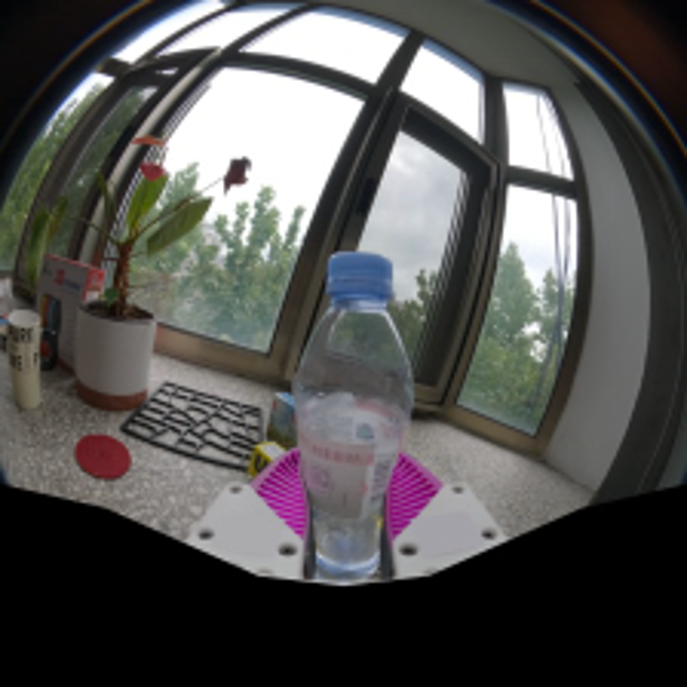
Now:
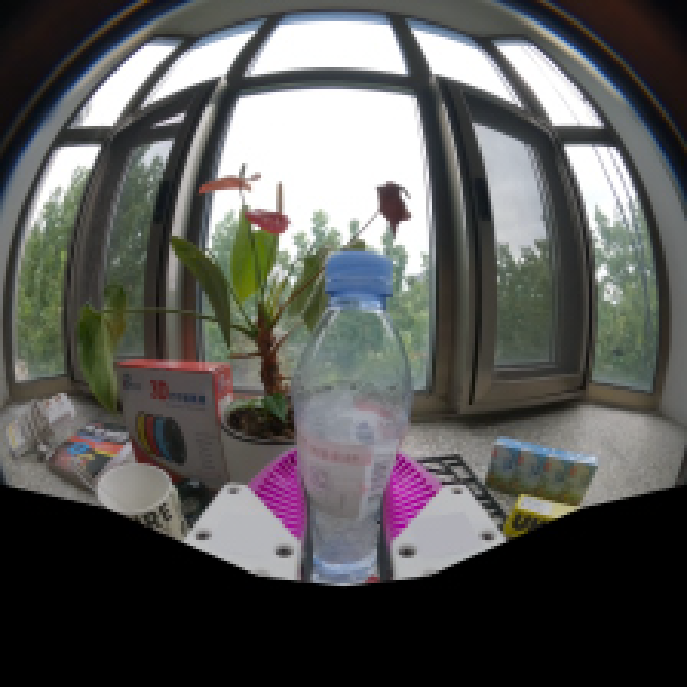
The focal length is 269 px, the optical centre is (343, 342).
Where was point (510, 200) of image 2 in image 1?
[407, 210]
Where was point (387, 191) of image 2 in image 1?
[238, 163]
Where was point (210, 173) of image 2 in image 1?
[163, 126]
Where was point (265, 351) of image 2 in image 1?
[120, 259]
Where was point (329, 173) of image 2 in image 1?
[248, 147]
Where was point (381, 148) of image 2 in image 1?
[303, 137]
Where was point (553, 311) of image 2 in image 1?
[421, 322]
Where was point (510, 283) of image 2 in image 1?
hidden
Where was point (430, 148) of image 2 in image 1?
[347, 147]
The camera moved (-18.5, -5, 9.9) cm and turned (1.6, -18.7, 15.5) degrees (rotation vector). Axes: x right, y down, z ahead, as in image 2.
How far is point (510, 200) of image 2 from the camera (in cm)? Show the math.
In image 1: (407, 210)
Lens distortion: too large to triangulate
Estimated depth ≈ 63.1 cm
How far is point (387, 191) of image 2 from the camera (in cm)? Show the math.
In image 1: (238, 163)
Lens distortion: too large to triangulate
Estimated depth ≈ 30.8 cm
